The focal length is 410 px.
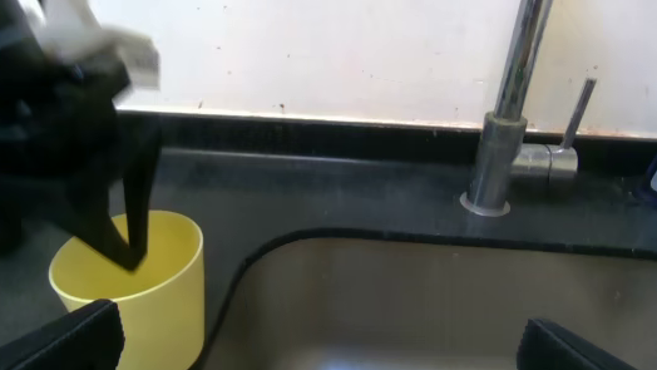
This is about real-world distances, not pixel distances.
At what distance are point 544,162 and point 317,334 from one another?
0.26 m

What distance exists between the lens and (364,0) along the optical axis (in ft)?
1.42

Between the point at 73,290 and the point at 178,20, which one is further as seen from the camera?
the point at 178,20

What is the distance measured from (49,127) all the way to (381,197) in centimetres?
32.3

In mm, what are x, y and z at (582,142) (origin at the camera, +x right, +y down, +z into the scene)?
(287, -48, 468)

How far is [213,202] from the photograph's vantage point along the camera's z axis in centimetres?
41.4

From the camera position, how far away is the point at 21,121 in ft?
0.47

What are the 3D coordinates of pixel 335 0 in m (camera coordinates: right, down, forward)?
(0.007, -0.194, 0.433)

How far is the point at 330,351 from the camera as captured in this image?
0.944 ft

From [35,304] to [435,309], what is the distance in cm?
29.9

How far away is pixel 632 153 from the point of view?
1.529 feet

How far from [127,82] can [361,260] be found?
0.23 m

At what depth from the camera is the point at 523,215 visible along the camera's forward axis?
0.40 meters

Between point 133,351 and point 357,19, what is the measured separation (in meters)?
0.38

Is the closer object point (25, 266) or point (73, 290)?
point (73, 290)

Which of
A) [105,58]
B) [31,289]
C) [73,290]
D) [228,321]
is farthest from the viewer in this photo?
[31,289]

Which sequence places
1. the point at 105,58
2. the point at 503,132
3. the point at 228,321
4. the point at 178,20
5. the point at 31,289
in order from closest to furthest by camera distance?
the point at 105,58 < the point at 228,321 < the point at 31,289 < the point at 503,132 < the point at 178,20

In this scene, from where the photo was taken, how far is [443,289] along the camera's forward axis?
329 mm

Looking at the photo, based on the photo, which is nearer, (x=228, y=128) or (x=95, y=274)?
(x=95, y=274)

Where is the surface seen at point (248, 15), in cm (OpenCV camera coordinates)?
(-8.7, -18.5, 44.8)

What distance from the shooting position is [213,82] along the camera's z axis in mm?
487

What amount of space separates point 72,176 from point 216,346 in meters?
0.16

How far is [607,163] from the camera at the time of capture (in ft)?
1.55
